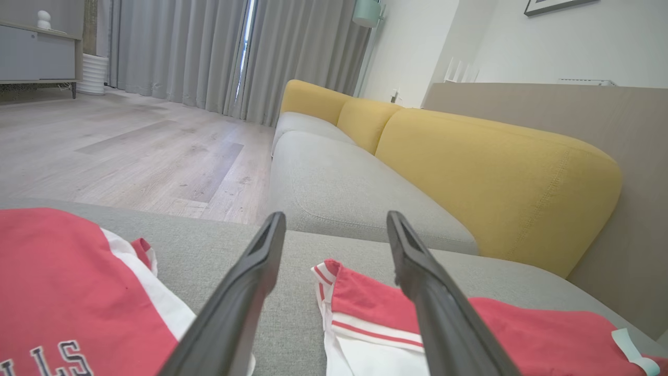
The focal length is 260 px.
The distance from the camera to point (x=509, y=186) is 723 mm.
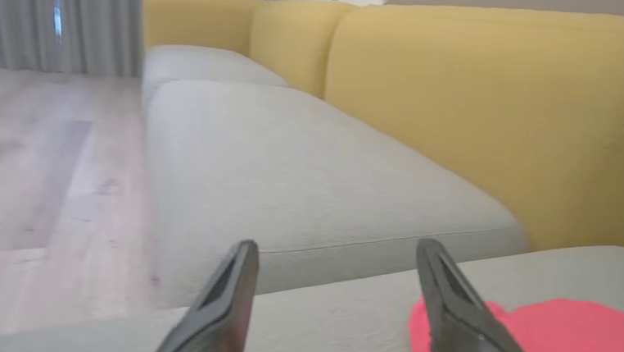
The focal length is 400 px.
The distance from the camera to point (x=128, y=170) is 1495 mm.
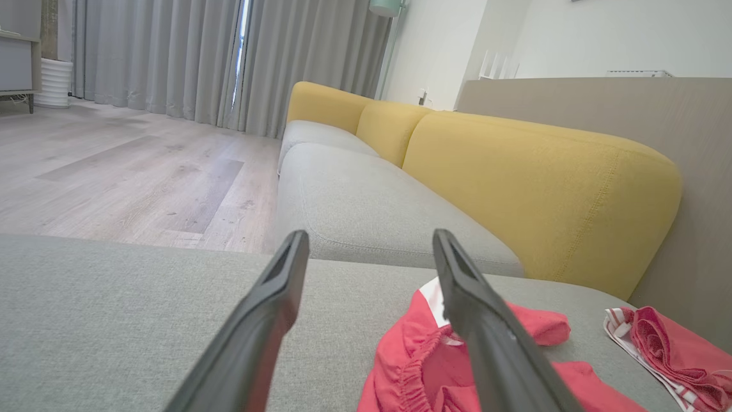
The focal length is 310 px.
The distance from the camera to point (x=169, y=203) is 1316 mm.
